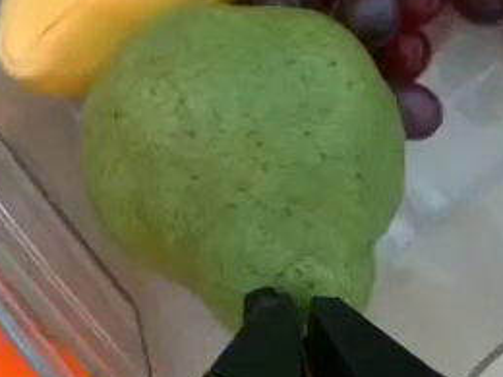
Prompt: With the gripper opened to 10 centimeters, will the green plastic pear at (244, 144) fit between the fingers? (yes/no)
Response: yes

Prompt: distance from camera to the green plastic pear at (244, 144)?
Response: about 4.5 inches

